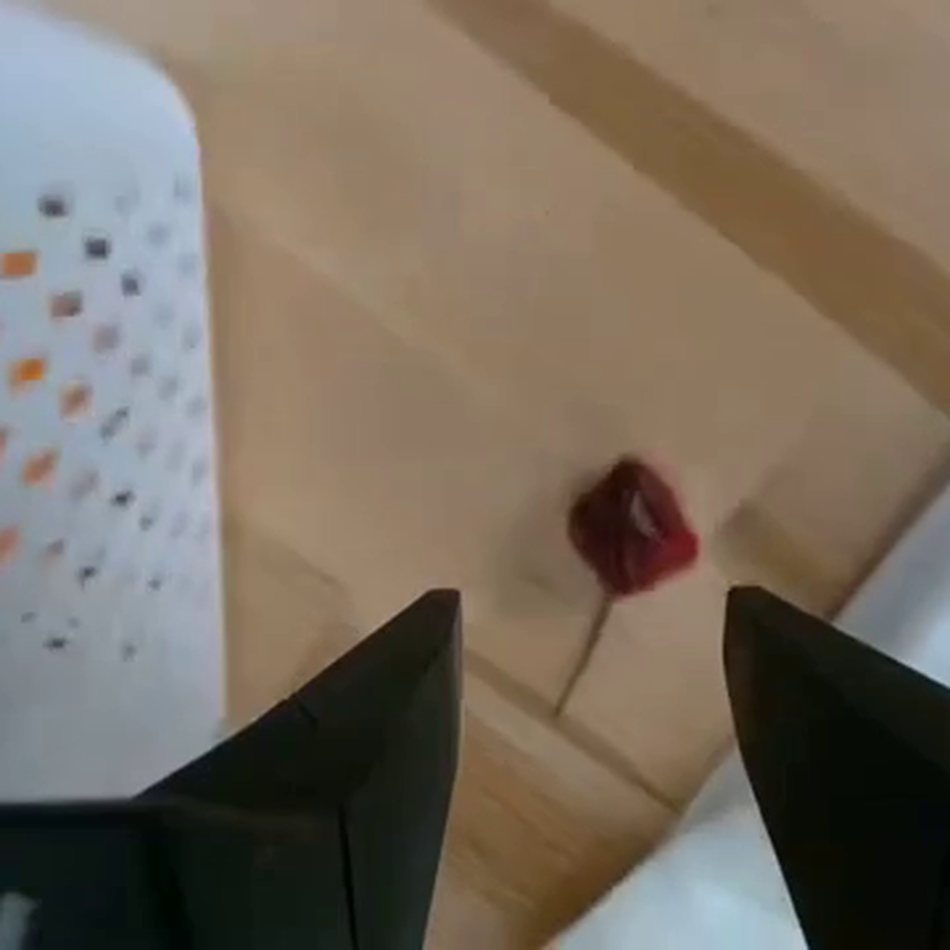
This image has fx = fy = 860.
How far forward of the tool tip is the dark-red cherry at pixel <637, 529>, along the tool axis?
~2.3cm
For the fingers to point straight at the dark-red cherry at pixel <637, 529>, how much horizontal and vertical travel is needed?
0.7cm to the right; 0.2cm up
